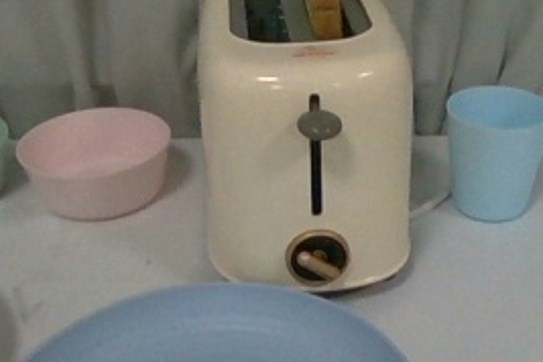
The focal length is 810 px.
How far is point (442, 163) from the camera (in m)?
0.690
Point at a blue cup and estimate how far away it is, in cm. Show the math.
Pixel: (489, 188)
Edges: (500, 86), (500, 220)
Span in pixels = 220 - 86 = 134 px
Physical span ~ 10.5 cm
Depth = focal length * physical span / span in pixels = 810 * 10.5 / 134 = 63.5 cm
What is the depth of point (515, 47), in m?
0.672
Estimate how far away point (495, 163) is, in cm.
58.8
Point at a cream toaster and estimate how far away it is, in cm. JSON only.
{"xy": [308, 116], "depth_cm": 45.4}
